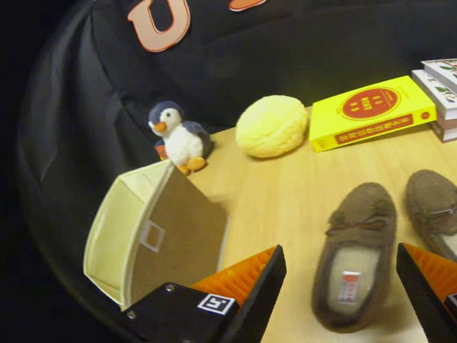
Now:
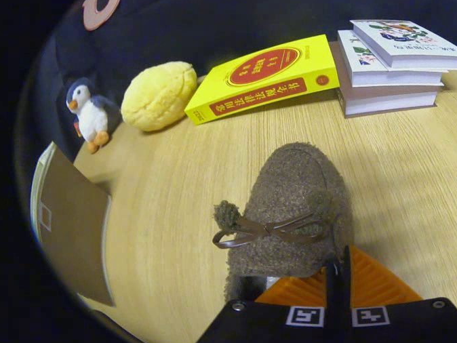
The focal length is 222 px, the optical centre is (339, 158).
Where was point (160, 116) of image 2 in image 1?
[283, 143]
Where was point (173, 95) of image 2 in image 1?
[296, 125]
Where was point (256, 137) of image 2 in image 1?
[381, 161]
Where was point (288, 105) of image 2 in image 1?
[397, 134]
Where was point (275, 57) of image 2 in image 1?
[377, 96]
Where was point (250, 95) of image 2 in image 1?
[371, 127]
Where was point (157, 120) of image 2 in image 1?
[279, 148]
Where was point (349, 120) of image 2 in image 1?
[446, 145]
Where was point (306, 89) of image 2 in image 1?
[413, 122]
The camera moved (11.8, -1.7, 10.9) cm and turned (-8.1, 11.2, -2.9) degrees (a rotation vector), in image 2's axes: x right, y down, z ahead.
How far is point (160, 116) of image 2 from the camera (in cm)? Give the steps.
Same point in image 1: (283, 143)
Lens distortion: too large to triangulate
Estimated depth ≈ 29.0 cm
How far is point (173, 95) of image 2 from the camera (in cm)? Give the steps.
Same point in image 1: (296, 125)
Lens distortion: too large to triangulate
Estimated depth ≈ 29.0 cm
